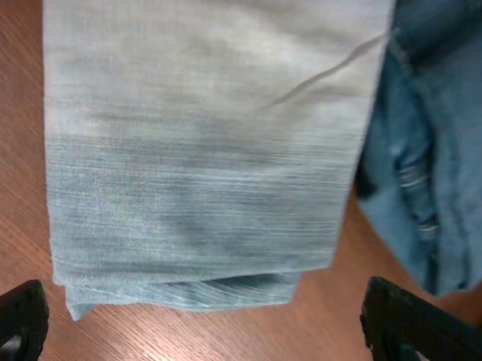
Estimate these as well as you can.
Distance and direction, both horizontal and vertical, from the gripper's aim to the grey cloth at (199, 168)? 4 millimetres to the left, 6 millimetres up
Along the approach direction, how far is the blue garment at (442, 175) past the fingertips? 110 millimetres
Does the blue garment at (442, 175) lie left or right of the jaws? Right
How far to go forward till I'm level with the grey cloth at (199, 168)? 78 millimetres
